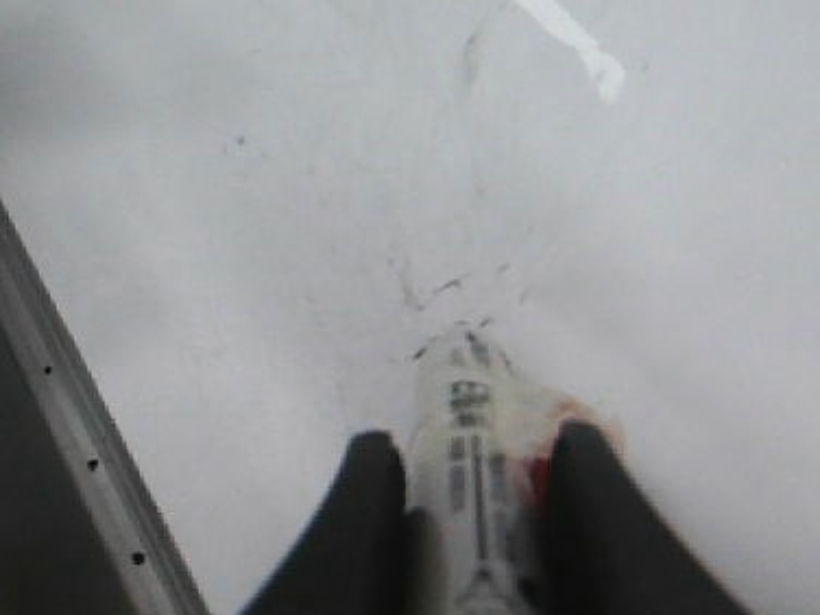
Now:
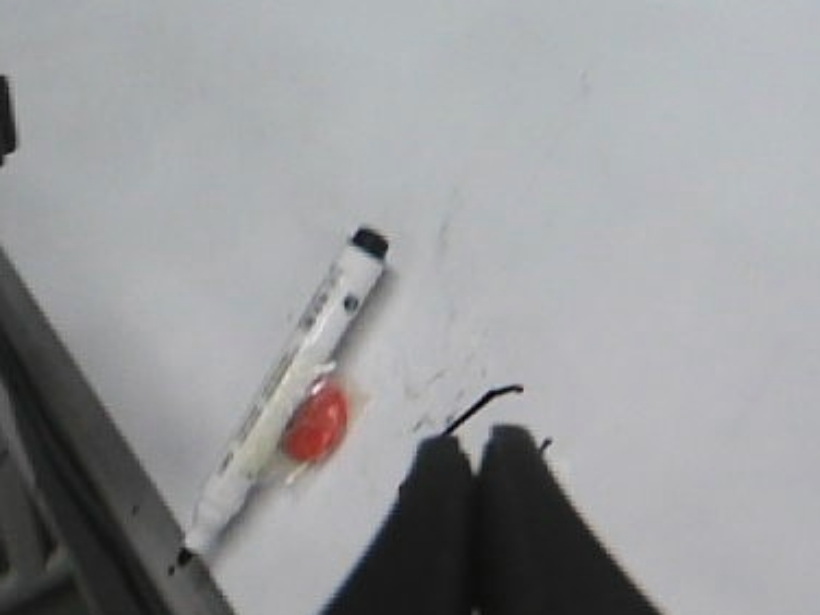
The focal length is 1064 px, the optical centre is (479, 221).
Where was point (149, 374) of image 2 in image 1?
[60, 188]
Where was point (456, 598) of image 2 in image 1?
on the gripper
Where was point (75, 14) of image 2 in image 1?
out of view
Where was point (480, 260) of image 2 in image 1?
[529, 110]
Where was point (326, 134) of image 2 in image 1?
out of view
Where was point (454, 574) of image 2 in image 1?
on the gripper
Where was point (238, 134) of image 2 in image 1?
out of view
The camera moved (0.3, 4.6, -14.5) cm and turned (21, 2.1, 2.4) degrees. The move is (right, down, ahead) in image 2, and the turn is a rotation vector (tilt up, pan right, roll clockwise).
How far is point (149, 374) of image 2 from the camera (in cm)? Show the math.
Match in image 1: (60, 188)
Lens distortion: small
Corrected for the turn = (60, 188) rotated by (-21, -2.1, -2.4) degrees = (-6, 615)
Disparity in y = 615 - 374 = 241 px
Pixels from centre = 615 - 221 = 394 px
Depth = (focal length · move down - pixels from centre · move ahead) / disparity = (1064 · 4.6 - 394 · (-14.5)) / 241 = (4894.4 - (-5713)) / 241 = 10607.4 / 241 = 44.0 cm
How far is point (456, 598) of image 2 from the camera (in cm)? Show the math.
Match in image 1: it moves with the camera, so can't triangulate
Estimated depth ≈ 8.0 cm
